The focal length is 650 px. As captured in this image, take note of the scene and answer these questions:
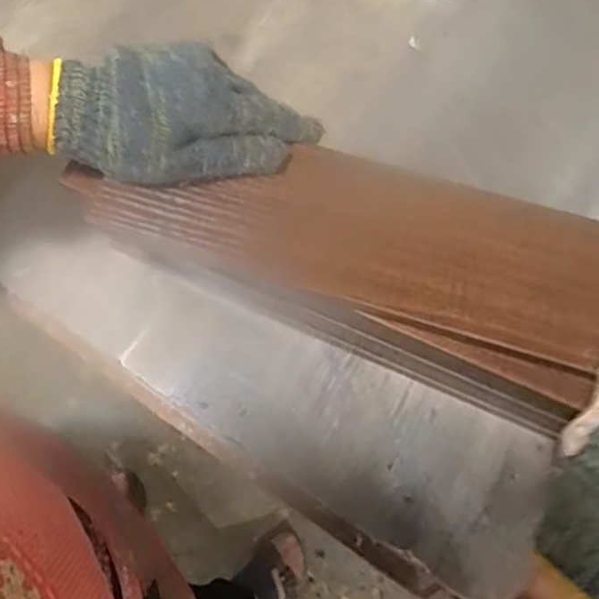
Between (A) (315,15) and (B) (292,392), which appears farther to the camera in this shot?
(A) (315,15)

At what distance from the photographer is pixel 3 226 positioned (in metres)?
0.455

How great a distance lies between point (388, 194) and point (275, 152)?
6.7cm

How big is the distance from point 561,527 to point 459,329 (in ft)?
0.324

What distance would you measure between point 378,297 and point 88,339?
0.674ft

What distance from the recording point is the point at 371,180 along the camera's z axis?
0.363 meters

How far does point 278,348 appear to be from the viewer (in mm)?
438

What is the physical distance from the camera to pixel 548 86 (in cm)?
50.9

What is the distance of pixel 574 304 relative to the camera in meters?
0.354

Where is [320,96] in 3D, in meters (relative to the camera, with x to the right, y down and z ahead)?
(0.016, -0.155, 0.491)

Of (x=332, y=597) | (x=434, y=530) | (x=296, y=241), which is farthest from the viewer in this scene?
(x=332, y=597)

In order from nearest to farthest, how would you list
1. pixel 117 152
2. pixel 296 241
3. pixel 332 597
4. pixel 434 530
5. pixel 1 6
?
pixel 117 152, pixel 296 241, pixel 434 530, pixel 1 6, pixel 332 597

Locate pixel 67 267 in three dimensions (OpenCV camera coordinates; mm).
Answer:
(-166, -22, 449)

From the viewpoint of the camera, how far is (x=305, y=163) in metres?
0.365

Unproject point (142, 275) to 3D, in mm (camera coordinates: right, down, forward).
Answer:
(-110, -17, 448)

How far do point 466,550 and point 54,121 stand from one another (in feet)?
1.119

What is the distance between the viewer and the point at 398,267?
1.160ft

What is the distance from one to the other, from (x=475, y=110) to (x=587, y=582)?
321 millimetres

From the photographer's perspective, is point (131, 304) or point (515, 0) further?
point (515, 0)

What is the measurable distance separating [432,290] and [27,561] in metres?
0.232

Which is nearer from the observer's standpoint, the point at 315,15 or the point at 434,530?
the point at 434,530

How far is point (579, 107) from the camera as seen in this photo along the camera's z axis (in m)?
0.510

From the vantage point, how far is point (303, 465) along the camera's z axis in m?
0.432
